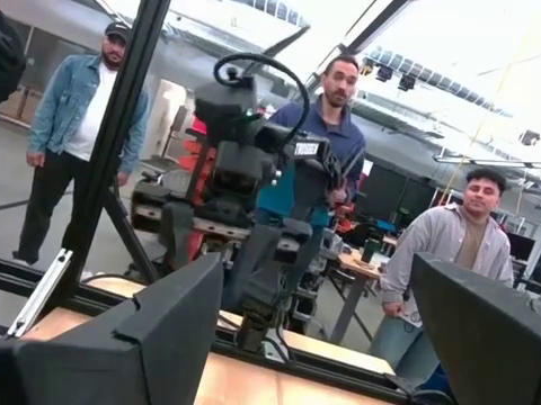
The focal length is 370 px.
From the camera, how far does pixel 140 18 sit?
60.0cm

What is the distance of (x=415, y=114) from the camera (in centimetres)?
481.2

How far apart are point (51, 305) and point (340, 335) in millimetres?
2461

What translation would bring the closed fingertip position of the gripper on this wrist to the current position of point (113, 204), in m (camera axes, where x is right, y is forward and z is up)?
(-0.288, 0.530, 0.016)

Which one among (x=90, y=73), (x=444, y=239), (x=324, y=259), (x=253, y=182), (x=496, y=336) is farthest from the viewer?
(x=324, y=259)

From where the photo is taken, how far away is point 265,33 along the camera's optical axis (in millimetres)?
4475

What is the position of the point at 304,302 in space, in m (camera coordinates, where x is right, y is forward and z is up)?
(0.241, 2.512, -0.693)

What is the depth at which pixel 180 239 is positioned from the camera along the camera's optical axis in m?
0.343

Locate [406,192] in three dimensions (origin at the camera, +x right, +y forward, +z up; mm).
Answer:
(1846, 4864, 130)

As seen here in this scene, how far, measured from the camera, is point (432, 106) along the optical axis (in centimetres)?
476.7

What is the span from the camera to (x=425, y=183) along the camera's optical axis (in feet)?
16.019

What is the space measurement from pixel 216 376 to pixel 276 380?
0.390 ft

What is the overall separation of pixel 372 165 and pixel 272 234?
186.05 inches

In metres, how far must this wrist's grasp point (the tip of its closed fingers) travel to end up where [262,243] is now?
0.254

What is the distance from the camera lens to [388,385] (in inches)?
30.11

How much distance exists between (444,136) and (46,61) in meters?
5.192

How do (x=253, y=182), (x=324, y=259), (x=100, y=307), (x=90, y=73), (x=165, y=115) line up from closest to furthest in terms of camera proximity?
1. (x=253, y=182)
2. (x=100, y=307)
3. (x=90, y=73)
4. (x=324, y=259)
5. (x=165, y=115)

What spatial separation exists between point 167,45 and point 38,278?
183.59 inches

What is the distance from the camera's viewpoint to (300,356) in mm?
747

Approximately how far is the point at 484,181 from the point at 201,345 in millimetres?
1960

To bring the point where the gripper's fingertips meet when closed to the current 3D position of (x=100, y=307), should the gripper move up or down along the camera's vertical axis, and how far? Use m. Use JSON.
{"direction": "down", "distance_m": 0.175}

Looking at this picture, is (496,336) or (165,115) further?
(165,115)

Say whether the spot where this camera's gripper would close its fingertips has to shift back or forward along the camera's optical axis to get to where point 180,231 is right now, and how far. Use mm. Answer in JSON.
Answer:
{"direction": "forward", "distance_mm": 238}

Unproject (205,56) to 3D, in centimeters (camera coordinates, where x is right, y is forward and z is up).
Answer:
(-84.6, 476.8, 191.4)

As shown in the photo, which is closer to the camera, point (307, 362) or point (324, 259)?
point (307, 362)

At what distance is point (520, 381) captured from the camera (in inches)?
2.42
